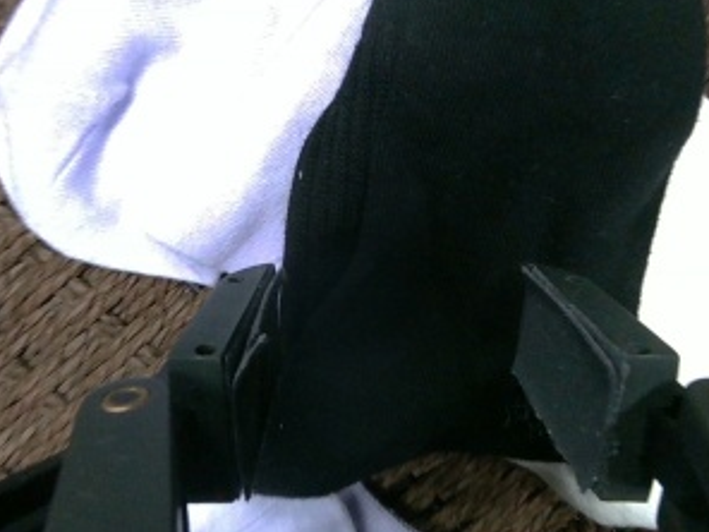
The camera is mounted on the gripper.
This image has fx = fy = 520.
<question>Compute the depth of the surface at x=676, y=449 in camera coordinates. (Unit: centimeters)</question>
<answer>That's 6.5cm.</answer>
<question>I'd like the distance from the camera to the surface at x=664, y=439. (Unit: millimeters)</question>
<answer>Approximately 67mm.</answer>
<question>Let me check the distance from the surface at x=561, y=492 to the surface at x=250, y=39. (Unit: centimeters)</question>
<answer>~13.7cm</answer>
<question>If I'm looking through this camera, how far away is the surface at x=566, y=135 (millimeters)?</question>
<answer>It's 101mm away.</answer>
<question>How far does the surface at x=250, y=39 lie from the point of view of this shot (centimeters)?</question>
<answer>That's 11.9cm.</answer>
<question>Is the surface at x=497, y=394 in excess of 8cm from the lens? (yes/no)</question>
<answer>Yes.</answer>
